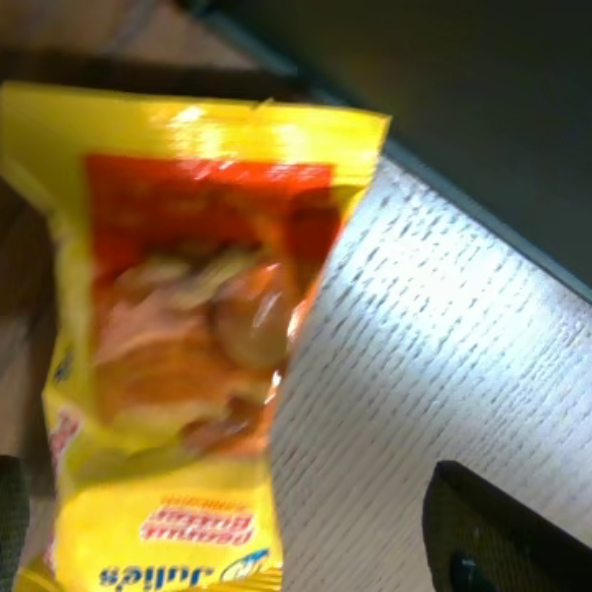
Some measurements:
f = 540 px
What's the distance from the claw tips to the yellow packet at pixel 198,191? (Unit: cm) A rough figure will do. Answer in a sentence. The separation between the fingertips and the yellow packet at pixel 198,191 measures 5 cm.
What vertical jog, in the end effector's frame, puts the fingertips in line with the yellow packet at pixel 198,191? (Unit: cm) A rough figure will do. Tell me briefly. It's 5 cm up.
